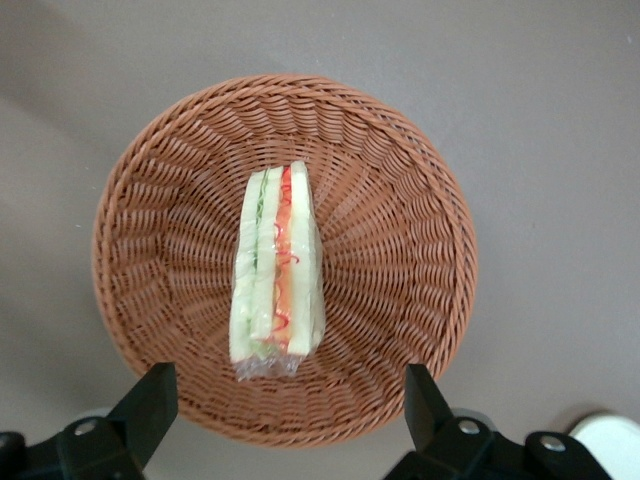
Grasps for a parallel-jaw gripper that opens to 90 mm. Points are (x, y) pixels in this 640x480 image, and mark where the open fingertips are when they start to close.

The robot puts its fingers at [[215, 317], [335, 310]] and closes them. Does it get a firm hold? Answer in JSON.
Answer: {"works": true}

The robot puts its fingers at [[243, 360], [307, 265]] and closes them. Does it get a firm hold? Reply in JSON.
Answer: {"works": false, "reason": "slips"}

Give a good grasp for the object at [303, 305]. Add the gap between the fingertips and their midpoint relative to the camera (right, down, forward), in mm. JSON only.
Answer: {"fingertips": [[219, 307], [330, 305]], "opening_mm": 71, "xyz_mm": [-31, 39, 248]}

